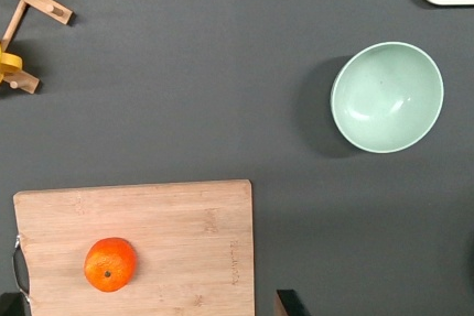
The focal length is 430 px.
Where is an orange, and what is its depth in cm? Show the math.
Pixel: (110, 262)
Edges: (110, 238), (110, 291)
Size in pixels = 291 - 238 = 53 px
True size ≈ 7.0 cm
Distance = focal length · true size / size in pixels = 430 · 7.0 / 53 = 56.8 cm
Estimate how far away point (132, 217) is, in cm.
59.9
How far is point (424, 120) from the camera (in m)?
0.528
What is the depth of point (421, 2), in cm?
54.3
